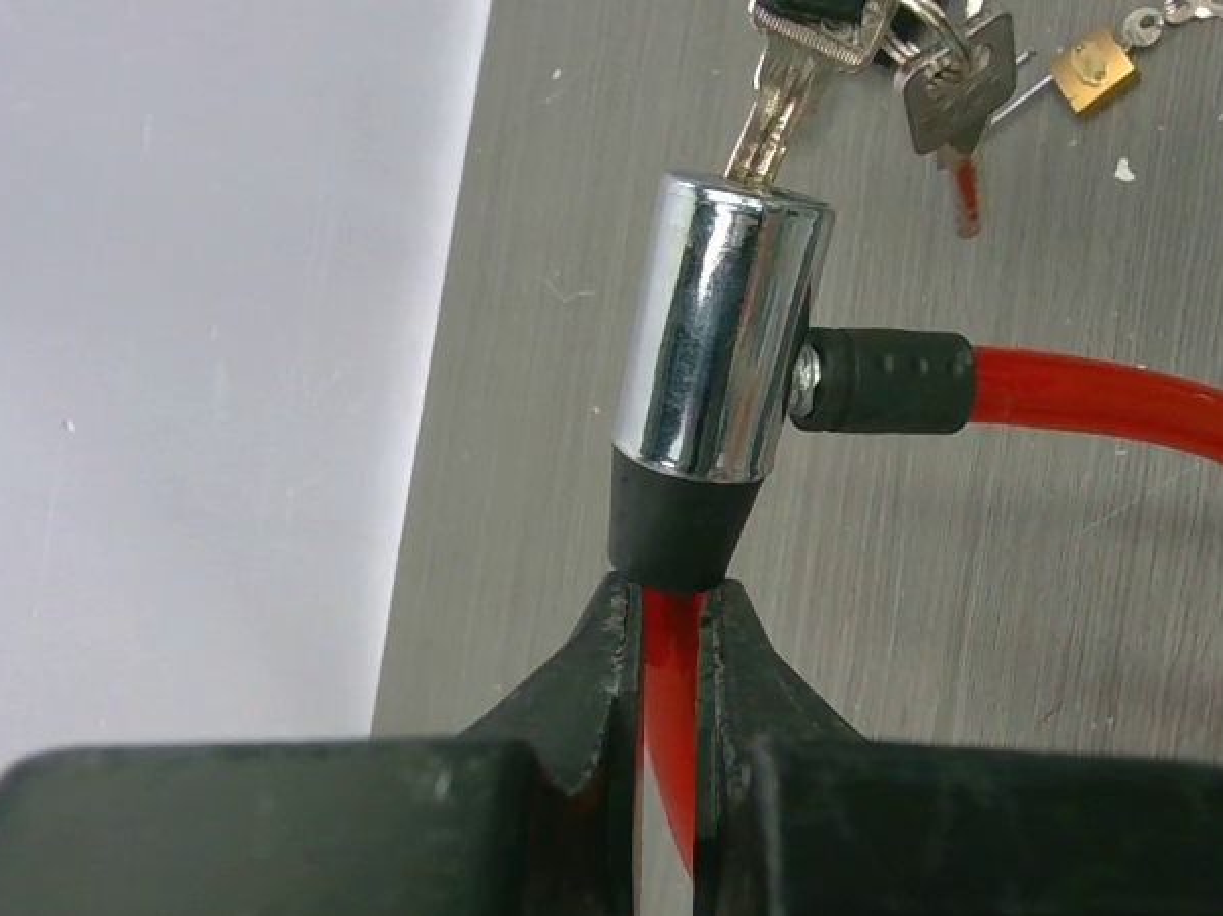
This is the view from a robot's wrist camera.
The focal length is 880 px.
If a function returns true when its first argument is farther from the camera, does `check(the chrome cylinder at (x=738, y=238), the small brass padlock at (x=1091, y=66))` return true?
(1) yes
(2) no
Answer: (2)
To tow the chrome cylinder at (x=738, y=238) over to the small brass padlock at (x=1091, y=66), which way should the robot drag it, left or right?
(1) left
(2) right
Answer: (2)
If the small brass padlock at (x=1091, y=66) got shoved toward the chrome cylinder at (x=738, y=238), would it move to the right from the camera's view?
(1) no
(2) yes
Answer: (1)
In a re-render with exponential distance fog, which would show stronger contrast, the chrome cylinder at (x=738, y=238) or the small brass padlock at (x=1091, y=66)?
(1) the small brass padlock
(2) the chrome cylinder
Answer: (2)
